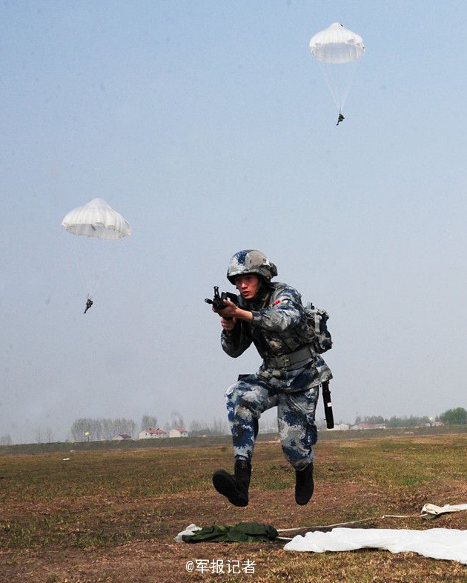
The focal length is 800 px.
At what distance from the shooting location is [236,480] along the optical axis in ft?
25.4

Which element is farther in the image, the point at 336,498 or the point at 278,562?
the point at 336,498

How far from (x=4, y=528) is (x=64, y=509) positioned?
3.81 metres

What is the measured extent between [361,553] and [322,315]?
13.3 feet

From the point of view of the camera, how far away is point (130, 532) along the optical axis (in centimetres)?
1505

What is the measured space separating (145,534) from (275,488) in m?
7.90

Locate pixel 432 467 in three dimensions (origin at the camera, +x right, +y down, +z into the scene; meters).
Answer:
(7.02, 6.20, 28.13)

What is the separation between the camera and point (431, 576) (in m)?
9.09

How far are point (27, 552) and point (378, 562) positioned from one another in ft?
19.2

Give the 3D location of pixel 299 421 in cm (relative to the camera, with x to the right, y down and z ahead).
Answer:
(71, 141, 863)

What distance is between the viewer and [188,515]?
57.0 ft

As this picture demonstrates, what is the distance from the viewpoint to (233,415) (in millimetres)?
8392

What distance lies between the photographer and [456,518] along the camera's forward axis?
44.2 ft

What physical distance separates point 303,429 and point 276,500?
11.0 metres

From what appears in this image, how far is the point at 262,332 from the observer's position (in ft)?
27.4

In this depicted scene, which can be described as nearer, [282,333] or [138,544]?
[282,333]

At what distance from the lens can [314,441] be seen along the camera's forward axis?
893 centimetres

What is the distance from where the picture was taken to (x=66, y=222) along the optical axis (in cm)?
3666

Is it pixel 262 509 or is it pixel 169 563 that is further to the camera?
pixel 262 509

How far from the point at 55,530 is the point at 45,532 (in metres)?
0.32

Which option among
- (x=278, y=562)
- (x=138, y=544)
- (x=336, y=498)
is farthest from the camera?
(x=336, y=498)

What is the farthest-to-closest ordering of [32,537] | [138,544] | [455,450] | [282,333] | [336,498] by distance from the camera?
[455,450]
[336,498]
[32,537]
[138,544]
[282,333]

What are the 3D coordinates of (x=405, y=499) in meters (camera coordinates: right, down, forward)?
(3.83, 4.65, 17.82)
